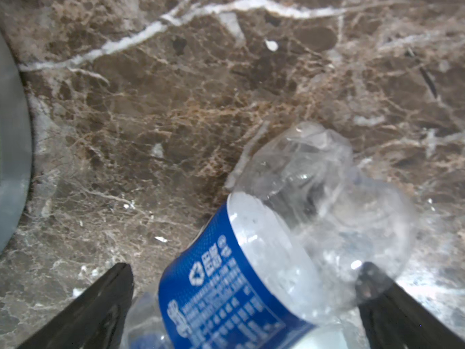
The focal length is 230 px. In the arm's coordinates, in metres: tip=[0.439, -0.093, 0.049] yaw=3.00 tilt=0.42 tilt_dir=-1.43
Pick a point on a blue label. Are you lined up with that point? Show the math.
Blue label: pixel (221, 310)
Going straight down, the gripper lands at: (242, 279)
Gap right in the image ≈ -0.004 m
Gap up in the image ≈ 0.002 m
Image right, in the arm's axes = (cos(yaw), sin(yaw)) = (cos(3.00), sin(3.00)) = (-0.990, 0.141)
Image up, in the arm's axes = (-sin(yaw), cos(yaw)) = (-0.141, -0.990)
Move = gap right × image right + gap up × image up = -0.004 × (-0.990, 0.141) + 0.002 × (-0.141, -0.990) = (0.004, -0.003) m
Target = tip + move = (0.439, -0.093) + (0.004, -0.003) = (0.443, -0.096) m
Distance to move = √(0.004² + (-0.003)²) = 0.005 m
Lined up (within 0.02 m)? 0.005 < 0.02, so yes
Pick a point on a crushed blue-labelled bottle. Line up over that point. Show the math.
Crushed blue-labelled bottle: pixel (259, 284)
Going straight down, the gripper lands at: (242, 279)
Gap right in the image ≈ 0.008 m
Gap up in the image ≈ 0.012 m (as if seen from straight overhead; perspective puts the point's pixel below the landing spot)
Image right, in the arm's axes = (cos(yaw), sin(yaw)) = (cos(3.00), sin(3.00)) = (-0.990, 0.141)
Image up, in the arm's axes = (-sin(yaw), cos(yaw)) = (-0.141, -0.990)
Move = gap right × image right + gap up × image up = 0.008 × (-0.990, 0.141) + 0.012 × (-0.141, -0.990) = (-0.010, -0.011) m
Target = tip + move = (0.439, -0.093) + (-0.010, -0.011) = (0.429, -0.104) m
Distance to move = √((-0.010)² + (-0.011)²) = 0.015 m
Lined up already (within 0.02 m)? 0.015 < 0.02, so yes
